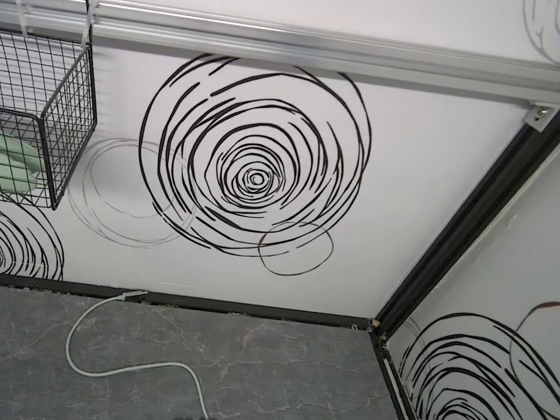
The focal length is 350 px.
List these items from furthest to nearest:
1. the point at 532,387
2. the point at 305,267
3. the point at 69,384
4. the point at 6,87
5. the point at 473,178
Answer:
the point at 305,267 → the point at 473,178 → the point at 532,387 → the point at 69,384 → the point at 6,87

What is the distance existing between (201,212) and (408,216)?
313 millimetres

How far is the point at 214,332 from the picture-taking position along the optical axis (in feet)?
1.86

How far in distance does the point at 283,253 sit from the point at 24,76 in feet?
1.46

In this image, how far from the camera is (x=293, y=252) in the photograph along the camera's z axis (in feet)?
1.98

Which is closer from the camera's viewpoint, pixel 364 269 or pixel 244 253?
pixel 244 253

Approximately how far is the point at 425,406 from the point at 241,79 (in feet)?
1.83

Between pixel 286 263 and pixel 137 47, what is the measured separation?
391 mm

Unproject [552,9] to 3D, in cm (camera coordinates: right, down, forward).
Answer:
(25.9, -18.4, 44.2)

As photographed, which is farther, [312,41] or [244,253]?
[244,253]

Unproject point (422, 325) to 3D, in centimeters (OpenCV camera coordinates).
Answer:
(23.3, 18.8, 65.5)

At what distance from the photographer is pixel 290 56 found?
0.39 meters

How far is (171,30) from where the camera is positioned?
14.04 inches

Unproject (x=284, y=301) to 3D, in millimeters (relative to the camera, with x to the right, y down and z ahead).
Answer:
(4, 165, 667)

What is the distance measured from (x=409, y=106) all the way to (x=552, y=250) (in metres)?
0.23

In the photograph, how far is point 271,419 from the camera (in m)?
0.49

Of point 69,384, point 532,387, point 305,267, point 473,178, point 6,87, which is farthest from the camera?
point 305,267

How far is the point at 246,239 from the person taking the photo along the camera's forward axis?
57.6 centimetres

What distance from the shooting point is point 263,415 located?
19.35 inches

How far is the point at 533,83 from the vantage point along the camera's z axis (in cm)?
46.4

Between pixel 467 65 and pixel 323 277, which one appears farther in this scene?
pixel 323 277

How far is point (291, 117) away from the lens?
0.47 meters

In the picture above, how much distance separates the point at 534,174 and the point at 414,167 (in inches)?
5.10
